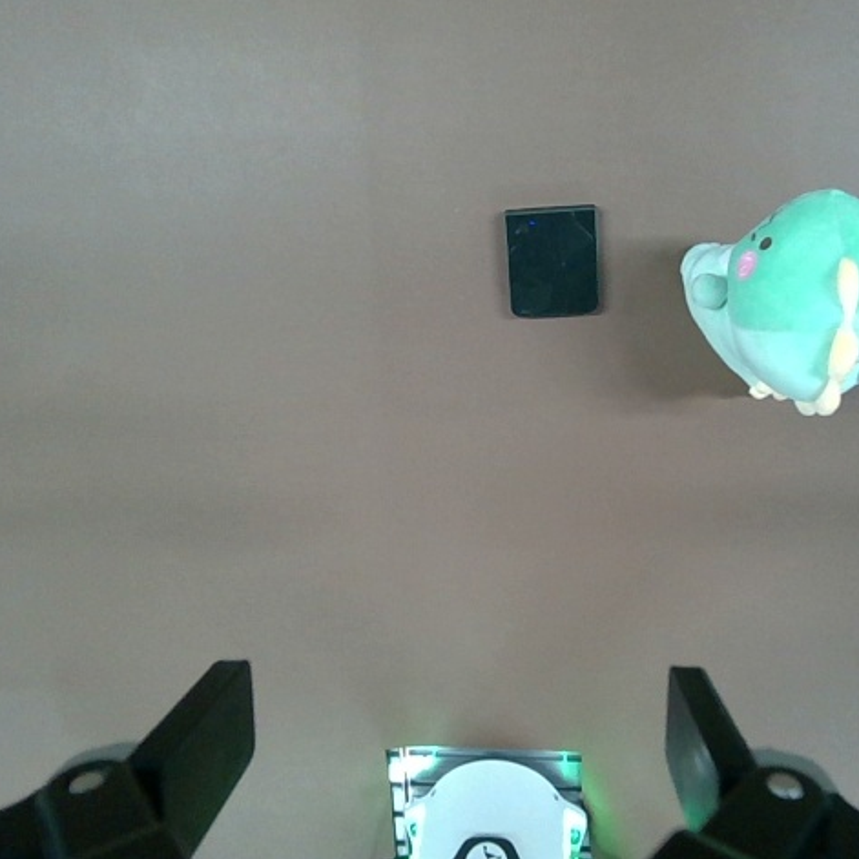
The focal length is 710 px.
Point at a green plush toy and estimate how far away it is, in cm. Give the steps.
Pixel: (803, 303)
Edge pixels: (768, 218), (848, 390)
Apparent span = sqrt((848 - 768)**2 + (390 - 218)**2) = 190 px
Physical span ~ 11.2 cm
Depth = focal length * physical span / apparent span = 710 * 11.2 / 190 = 41.9 cm
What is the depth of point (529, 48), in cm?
52.7
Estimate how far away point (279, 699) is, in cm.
70.7
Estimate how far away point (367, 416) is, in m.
0.617
